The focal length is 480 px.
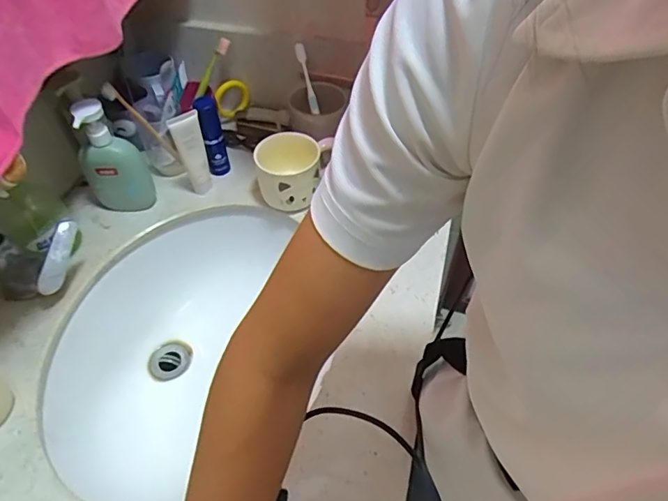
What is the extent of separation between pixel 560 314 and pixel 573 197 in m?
0.056

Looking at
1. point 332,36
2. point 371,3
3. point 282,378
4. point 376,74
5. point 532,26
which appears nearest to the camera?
point 532,26

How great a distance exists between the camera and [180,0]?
2.457 ft

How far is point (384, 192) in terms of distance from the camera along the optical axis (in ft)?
0.799

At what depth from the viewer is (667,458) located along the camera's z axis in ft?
0.632

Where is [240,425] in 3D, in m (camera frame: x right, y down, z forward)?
(-0.062, 0.116, 0.318)

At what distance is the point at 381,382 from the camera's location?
54.9cm

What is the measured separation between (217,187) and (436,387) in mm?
482

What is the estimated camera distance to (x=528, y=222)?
0.662 feet

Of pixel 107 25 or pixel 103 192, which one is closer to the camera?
pixel 107 25

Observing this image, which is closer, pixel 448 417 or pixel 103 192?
pixel 448 417

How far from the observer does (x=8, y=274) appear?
58.1cm

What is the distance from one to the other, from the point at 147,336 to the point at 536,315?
66.6 centimetres

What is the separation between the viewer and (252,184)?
767 millimetres

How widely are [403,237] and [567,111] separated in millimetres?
108

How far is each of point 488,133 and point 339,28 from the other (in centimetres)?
61.9

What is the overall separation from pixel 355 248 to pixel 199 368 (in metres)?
0.627

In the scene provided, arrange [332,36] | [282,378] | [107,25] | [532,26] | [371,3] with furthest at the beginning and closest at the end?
[332,36] > [371,3] > [107,25] > [282,378] > [532,26]

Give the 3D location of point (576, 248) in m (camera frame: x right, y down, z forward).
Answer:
(0.098, -0.001, 0.195)

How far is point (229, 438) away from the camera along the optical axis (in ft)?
1.046

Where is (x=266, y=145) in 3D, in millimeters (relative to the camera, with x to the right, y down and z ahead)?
(-98, -151, 693)

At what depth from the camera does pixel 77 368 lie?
0.718 m

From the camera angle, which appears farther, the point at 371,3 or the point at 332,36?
the point at 332,36
